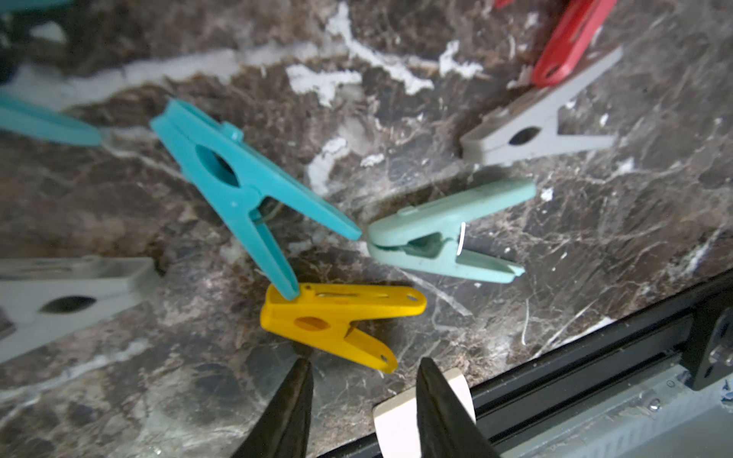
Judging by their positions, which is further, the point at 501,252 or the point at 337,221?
the point at 501,252

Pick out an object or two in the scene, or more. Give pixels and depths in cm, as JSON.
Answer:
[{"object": "beige strip", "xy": [399, 424], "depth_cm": 12.1}, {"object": "yellow clothespin", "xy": [328, 317], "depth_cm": 8.2}]

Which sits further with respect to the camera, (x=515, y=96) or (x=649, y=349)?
(x=649, y=349)

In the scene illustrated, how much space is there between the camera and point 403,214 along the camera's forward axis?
82 millimetres

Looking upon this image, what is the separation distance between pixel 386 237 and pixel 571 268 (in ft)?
0.34

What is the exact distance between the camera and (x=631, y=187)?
4.54 inches

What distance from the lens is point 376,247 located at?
0.08 m

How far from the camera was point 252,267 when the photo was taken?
0.274 feet

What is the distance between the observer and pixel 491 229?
4.06 inches

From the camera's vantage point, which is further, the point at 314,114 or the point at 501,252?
the point at 501,252

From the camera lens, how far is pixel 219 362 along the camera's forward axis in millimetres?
92

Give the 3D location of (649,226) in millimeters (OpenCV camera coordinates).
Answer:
(142, -1, 127)

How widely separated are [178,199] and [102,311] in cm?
3.2

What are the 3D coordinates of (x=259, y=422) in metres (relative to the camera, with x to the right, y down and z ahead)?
(-0.027, 0.047, 0.066)

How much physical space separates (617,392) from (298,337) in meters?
0.22

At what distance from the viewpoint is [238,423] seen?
102 millimetres

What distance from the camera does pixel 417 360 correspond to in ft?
0.38

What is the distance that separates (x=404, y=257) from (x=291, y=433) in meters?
0.06
